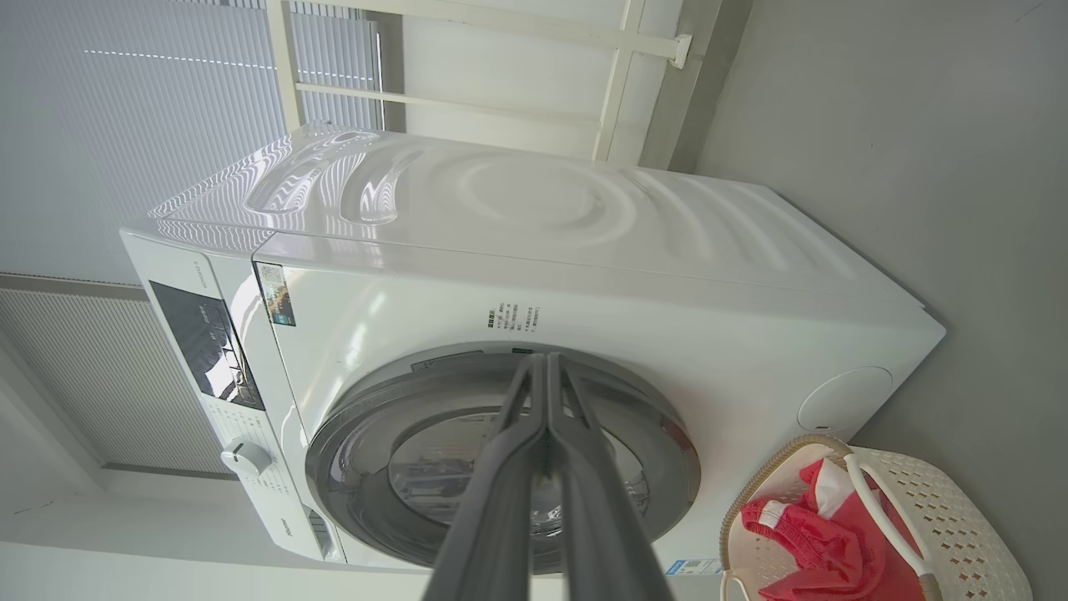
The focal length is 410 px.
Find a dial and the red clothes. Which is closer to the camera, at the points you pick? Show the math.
Dial: pixel (244, 458), depth ≈ 51.3 cm
Red clothes: pixel (814, 543), depth ≈ 45.3 cm
Depths: 45.3 < 51.3
Closer: red clothes
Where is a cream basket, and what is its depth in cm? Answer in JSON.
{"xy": [950, 534], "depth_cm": 32.7}
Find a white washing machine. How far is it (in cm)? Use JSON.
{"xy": [583, 275], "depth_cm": 41.3}
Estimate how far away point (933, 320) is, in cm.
42.8
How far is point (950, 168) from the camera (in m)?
0.455
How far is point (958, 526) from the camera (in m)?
0.336
